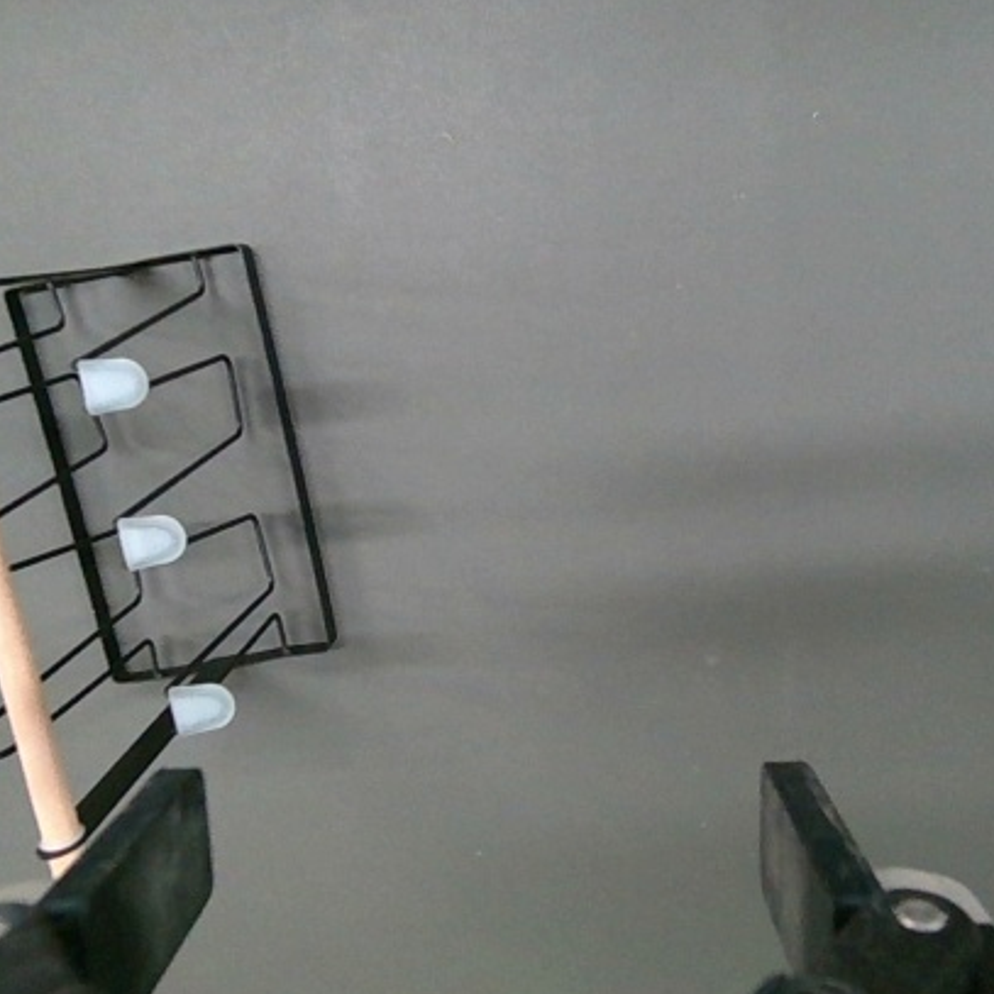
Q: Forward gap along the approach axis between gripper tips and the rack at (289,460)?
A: The rack at (289,460) lies ahead of the gripper tips, along the gripper axis, by 350 mm.
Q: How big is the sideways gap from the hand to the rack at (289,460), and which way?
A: The lateral shift required before the jaws line up with the rack at (289,460) is 129 mm left.
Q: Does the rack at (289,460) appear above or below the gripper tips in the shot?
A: The rack at (289,460) appears above the gripper tips in the shot.
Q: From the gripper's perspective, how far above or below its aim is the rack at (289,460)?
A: Relative to where the jaws point in the wrist view, the rack at (289,460) is 37 mm up.
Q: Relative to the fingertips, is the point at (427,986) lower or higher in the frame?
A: In the frame, the point at (427,986) appears lower than the fingertips.
